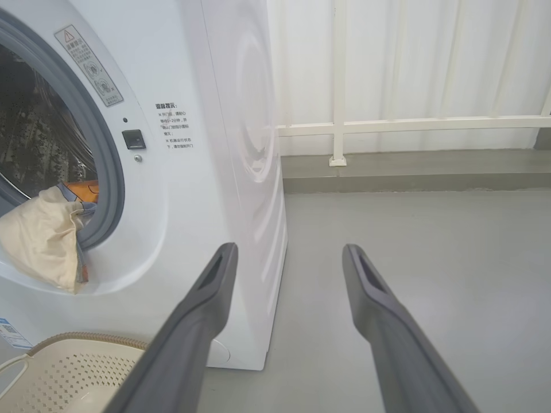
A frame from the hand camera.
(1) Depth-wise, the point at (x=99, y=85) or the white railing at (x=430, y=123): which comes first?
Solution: The point at (x=99, y=85), by the look of it.
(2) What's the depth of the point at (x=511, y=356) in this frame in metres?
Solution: 0.505 meters from the camera.
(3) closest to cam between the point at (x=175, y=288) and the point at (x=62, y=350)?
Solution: the point at (x=175, y=288)
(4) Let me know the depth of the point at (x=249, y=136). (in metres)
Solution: Close to 0.453 meters.
